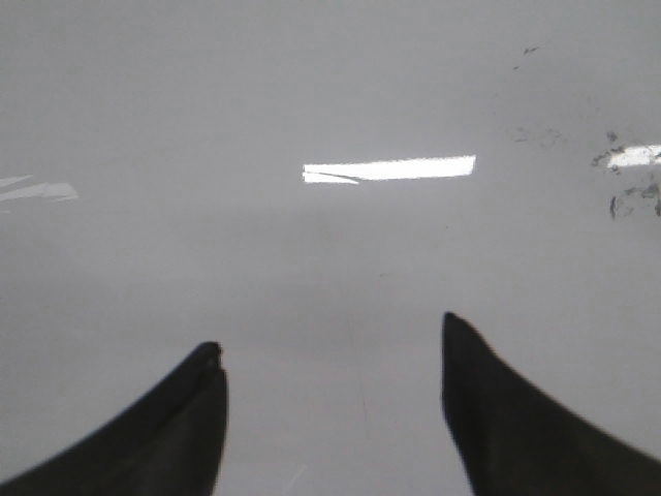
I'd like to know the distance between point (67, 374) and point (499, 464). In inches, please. approximately 14.7 inches
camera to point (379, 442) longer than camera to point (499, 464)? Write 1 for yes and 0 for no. 1
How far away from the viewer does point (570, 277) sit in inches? approximately 13.5 inches
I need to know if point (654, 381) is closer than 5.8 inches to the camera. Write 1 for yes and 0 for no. 0
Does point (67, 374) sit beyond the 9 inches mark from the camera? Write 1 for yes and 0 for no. 1
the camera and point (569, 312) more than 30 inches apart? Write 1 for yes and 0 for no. 0
